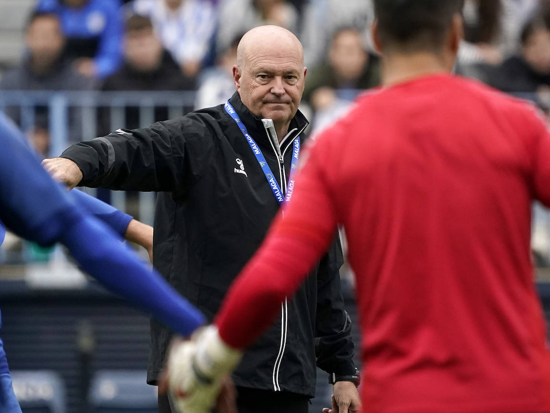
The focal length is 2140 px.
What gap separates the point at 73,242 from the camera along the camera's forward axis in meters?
5.50

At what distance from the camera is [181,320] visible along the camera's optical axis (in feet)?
18.6

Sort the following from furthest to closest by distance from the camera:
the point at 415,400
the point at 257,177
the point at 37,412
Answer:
the point at 37,412
the point at 257,177
the point at 415,400

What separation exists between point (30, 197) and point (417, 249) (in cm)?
98

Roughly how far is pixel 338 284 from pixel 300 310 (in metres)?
0.62

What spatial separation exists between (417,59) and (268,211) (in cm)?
350

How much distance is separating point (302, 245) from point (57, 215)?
0.64 m

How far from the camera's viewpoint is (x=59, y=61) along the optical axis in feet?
64.4

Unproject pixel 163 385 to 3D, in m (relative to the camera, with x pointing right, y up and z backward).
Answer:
(-0.31, -0.49, -5.91)

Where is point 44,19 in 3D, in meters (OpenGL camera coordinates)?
(-2.09, 1.69, -19.34)

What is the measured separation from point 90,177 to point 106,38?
12.6 m

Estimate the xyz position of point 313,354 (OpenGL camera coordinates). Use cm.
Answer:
(17, -63, -917)

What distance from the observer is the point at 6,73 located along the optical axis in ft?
64.8

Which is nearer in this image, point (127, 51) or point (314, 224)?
point (314, 224)

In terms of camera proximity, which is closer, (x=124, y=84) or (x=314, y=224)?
(x=314, y=224)

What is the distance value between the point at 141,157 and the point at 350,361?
1665 millimetres

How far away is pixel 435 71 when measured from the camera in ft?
18.1

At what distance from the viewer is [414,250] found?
5247mm

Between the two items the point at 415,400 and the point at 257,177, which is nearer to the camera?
the point at 415,400

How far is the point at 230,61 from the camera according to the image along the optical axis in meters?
18.3

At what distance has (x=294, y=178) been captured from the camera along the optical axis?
9.21m

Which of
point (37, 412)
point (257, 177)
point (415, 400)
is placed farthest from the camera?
point (37, 412)

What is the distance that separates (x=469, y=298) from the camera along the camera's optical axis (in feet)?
17.0
